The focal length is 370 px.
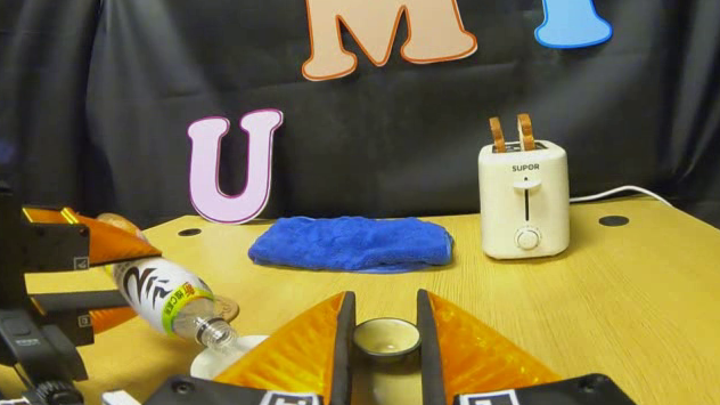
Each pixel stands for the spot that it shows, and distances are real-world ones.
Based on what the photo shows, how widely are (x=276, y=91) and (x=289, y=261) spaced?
0.480 metres

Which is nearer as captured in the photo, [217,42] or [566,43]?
[566,43]

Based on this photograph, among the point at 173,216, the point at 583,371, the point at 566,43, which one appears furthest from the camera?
the point at 173,216

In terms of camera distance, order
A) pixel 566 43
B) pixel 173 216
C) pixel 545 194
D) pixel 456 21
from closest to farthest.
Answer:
1. pixel 545 194
2. pixel 566 43
3. pixel 456 21
4. pixel 173 216

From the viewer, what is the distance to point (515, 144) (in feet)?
1.891

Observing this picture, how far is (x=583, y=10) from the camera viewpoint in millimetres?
516

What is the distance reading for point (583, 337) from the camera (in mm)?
279

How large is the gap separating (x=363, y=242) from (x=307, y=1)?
2.032 ft

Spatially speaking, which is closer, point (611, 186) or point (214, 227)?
point (611, 186)

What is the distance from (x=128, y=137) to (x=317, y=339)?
3.729 feet

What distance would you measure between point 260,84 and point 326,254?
521mm

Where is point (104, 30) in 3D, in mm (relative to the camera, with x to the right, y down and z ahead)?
(-890, -589, 863)

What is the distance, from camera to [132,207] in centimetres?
102.3

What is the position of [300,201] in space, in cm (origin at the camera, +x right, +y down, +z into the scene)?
(-15.0, 0.0, 90.6)

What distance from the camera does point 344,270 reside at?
555 millimetres

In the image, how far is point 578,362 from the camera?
0.812ft

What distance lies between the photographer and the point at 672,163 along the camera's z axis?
0.536 meters

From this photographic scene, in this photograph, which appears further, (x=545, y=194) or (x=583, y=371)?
(x=545, y=194)

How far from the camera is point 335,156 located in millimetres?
832

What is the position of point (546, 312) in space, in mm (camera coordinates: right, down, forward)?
(196, 145, 343)

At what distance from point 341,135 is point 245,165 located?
0.944ft

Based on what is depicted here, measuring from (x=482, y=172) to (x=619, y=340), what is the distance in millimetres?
322

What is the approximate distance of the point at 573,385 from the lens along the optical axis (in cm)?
6.7
